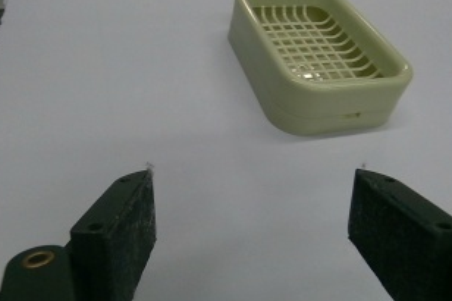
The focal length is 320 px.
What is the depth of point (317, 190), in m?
0.167
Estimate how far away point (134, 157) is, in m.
0.167
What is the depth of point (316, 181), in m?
0.170
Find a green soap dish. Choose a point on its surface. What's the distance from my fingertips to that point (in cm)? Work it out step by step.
Where the fingertips would meet: at (247, 194), depth ≈ 11.4 cm
Green soap dish: at (333, 88), depth ≈ 16.9 cm
Ahead = object depth - fingertip depth = 16.9 - 11.4 = 5.5 cm
Right of the fingertips ≈ 5.1 cm
Down from the fingertips ≈ -5.2 cm
Total distance = sqrt(ahead^2 + right^2 + down^2) = sqrt(5.5^2 + 5.1^2 + (-5.2)^2) = 9.1 cm
